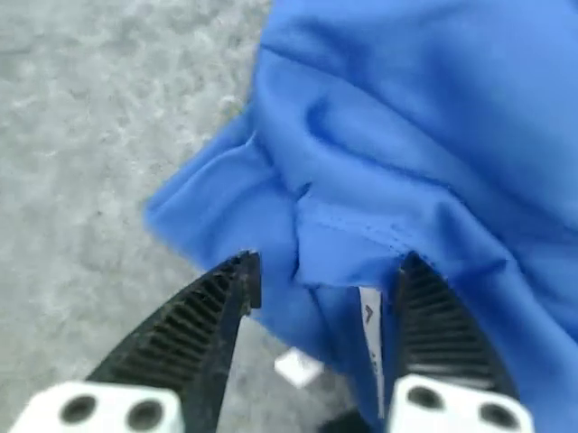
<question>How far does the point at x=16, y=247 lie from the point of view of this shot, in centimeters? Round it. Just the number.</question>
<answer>14</answer>
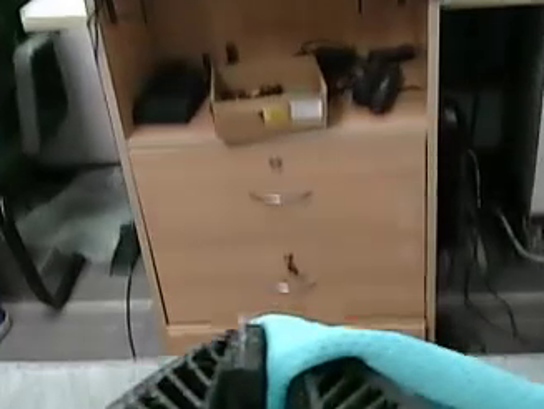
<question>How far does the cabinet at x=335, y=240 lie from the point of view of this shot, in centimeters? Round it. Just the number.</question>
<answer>144</answer>
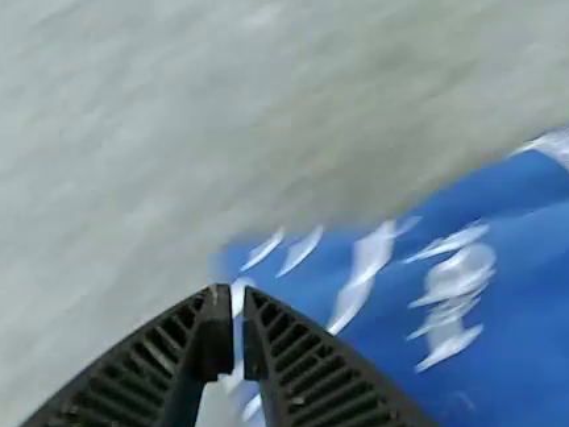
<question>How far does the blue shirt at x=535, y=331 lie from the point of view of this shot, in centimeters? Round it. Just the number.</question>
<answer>20</answer>
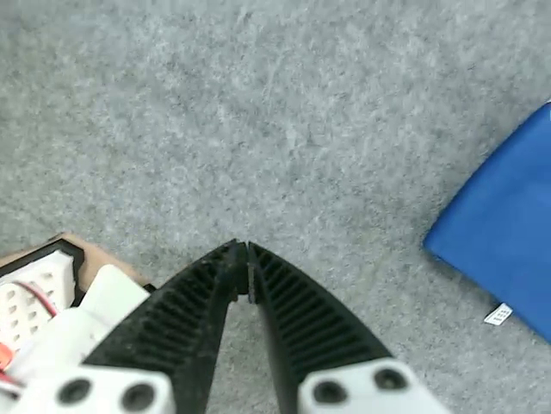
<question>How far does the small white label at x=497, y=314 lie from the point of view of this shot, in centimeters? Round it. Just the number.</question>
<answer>27</answer>
